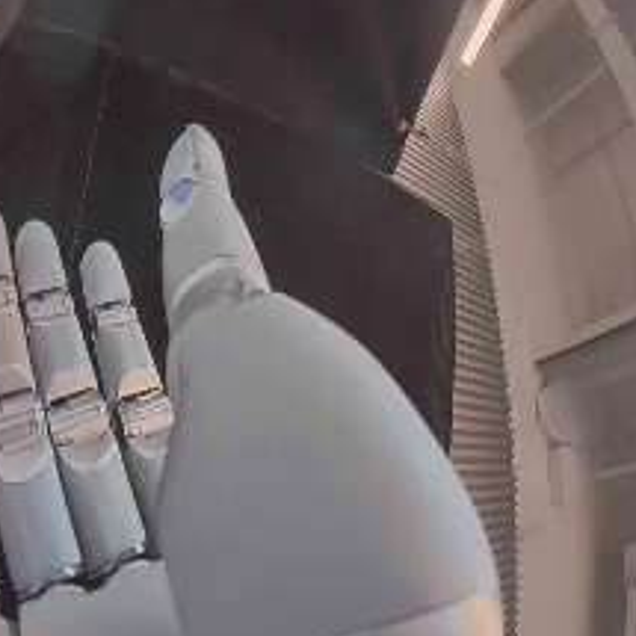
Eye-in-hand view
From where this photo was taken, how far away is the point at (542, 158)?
It's about 2.575 metres away.
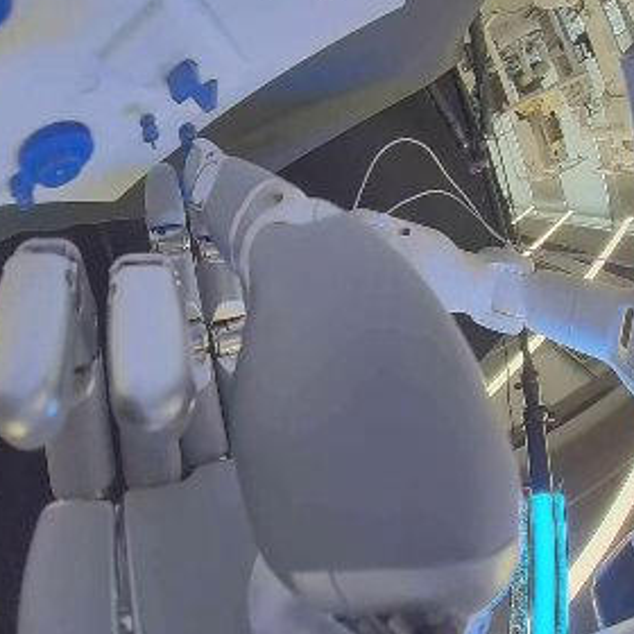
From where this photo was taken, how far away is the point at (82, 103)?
It's about 0.151 metres away.
